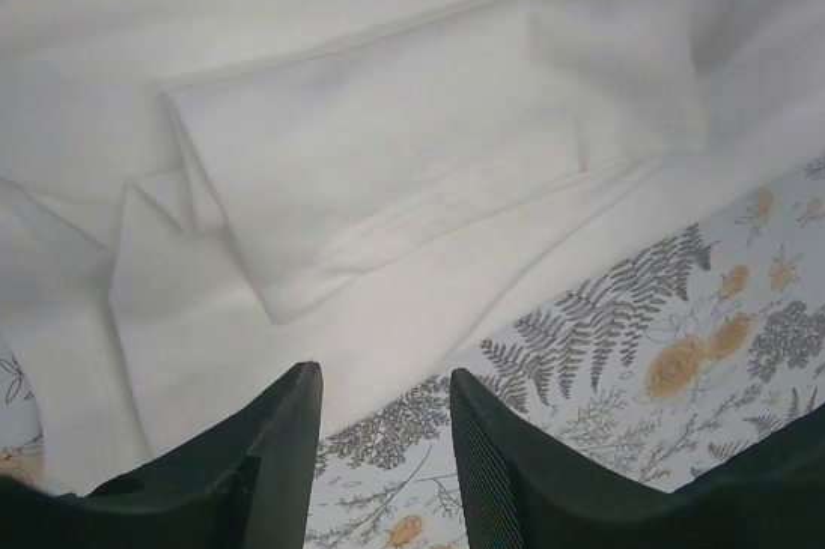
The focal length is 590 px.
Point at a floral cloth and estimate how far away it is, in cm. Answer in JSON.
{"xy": [696, 346], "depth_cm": 32.9}
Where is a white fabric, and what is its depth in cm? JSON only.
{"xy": [342, 158], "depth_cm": 18.6}
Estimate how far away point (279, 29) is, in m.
0.175
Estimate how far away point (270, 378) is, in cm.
23.0
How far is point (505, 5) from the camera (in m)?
0.190
